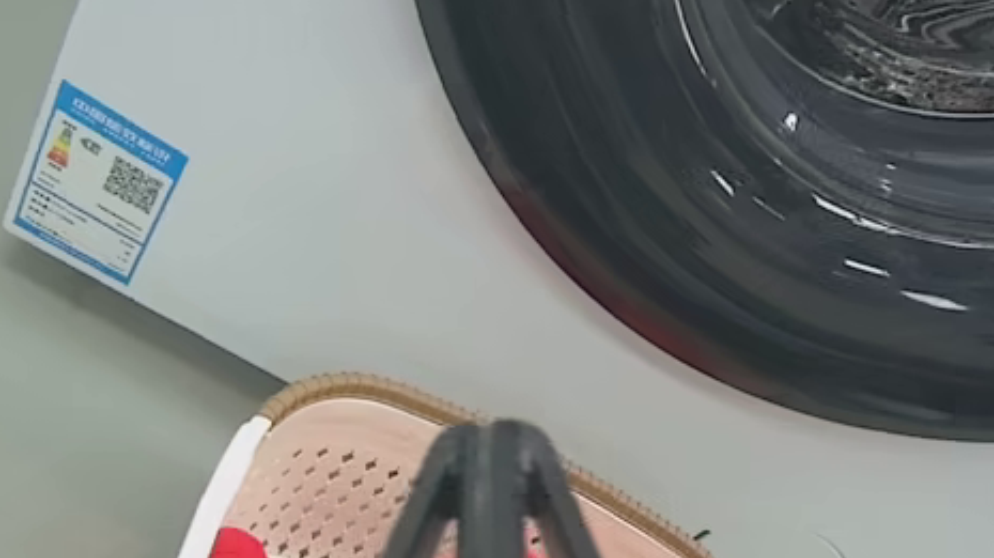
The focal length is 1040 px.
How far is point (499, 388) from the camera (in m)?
0.58
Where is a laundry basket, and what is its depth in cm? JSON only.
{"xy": [311, 484], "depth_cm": 52.9}
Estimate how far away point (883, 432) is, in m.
0.52
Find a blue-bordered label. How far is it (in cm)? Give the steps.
Pixel: (101, 178)
Edge pixels: (35, 154), (161, 217)
Span in pixels = √((161 − 35)² + (217 − 154)²) = 141 px
Actual span ≈ 7.1 cm
Distance = focal length × actual span / span in pixels = 1040 × 7.1 / 141 = 52.4 cm
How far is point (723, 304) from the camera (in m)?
0.48
